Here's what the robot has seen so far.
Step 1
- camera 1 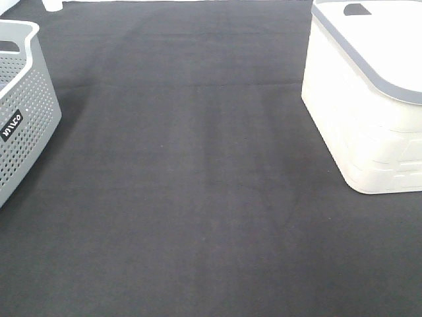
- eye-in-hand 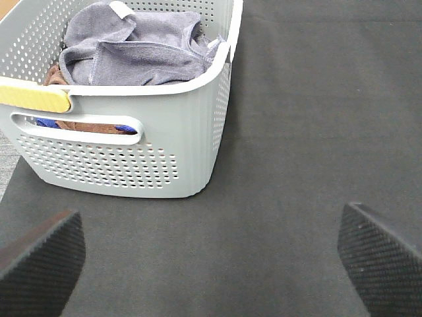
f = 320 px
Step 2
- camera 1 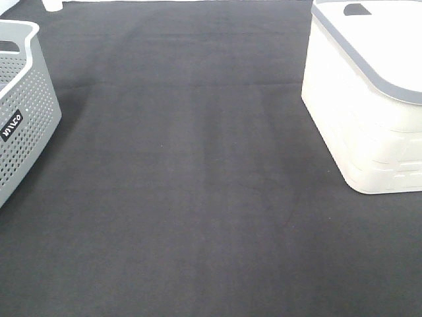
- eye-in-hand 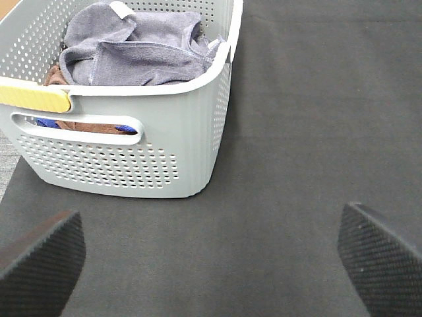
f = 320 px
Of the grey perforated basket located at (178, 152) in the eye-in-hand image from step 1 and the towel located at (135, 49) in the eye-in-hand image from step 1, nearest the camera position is the grey perforated basket.
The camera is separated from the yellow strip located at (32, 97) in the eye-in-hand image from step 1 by 261 mm.
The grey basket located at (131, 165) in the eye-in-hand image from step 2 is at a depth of 344 mm.
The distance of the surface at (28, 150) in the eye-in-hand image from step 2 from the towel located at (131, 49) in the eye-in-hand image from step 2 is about 178 mm.
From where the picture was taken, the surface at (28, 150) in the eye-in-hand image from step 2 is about 348 mm away.
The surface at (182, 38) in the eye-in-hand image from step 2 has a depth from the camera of 511 mm.
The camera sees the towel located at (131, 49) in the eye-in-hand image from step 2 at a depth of 430 mm.
